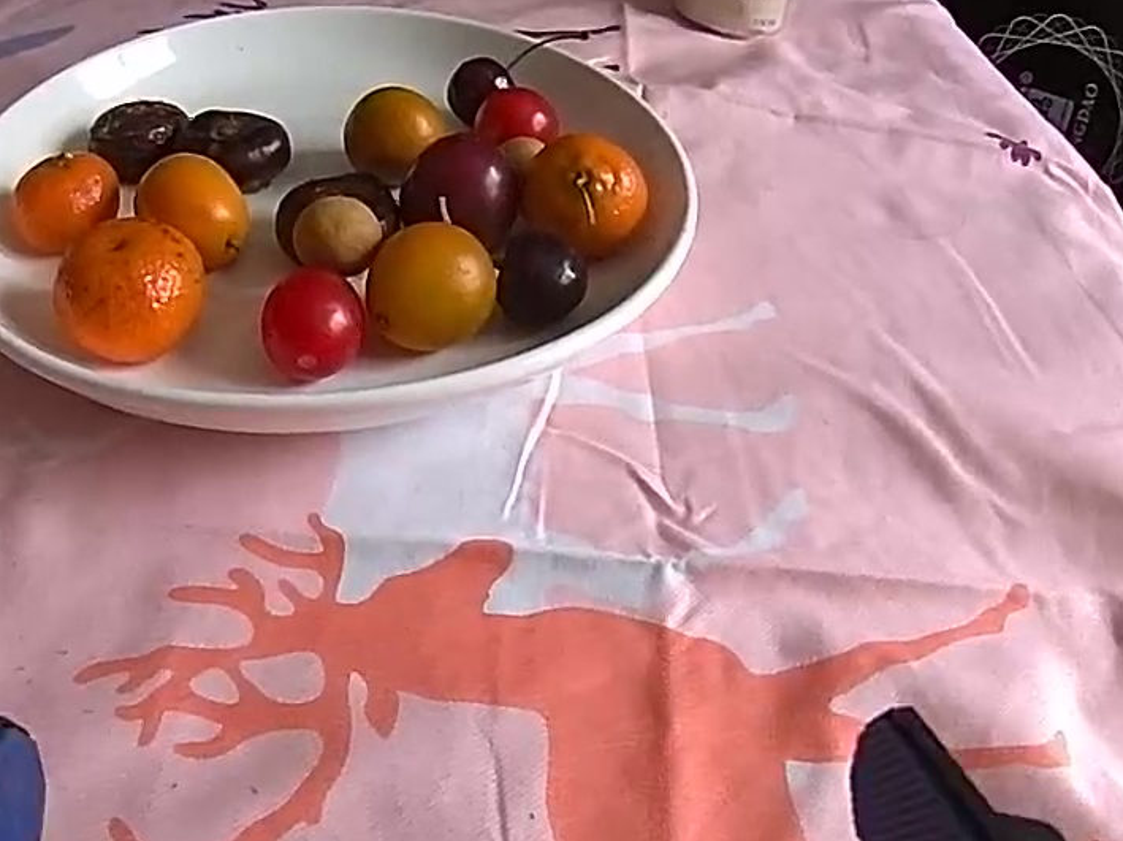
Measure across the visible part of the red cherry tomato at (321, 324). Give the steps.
Physical size: about 2.9 cm
Edge pixels: (260, 324), (365, 324)
Size in the image = 365 - 260 = 105 px
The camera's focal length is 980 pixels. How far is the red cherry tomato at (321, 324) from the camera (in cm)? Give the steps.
Depth = focal length * physical size / size in the image = 980 * 2.9 / 105 = 27.1 cm
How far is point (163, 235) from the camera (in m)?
0.267
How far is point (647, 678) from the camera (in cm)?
22.1
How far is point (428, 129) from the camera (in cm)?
33.1
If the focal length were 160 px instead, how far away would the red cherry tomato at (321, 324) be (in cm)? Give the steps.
Depth = focal length * physical size / size in the image = 160 * 2.9 / 105 = 4.4 cm
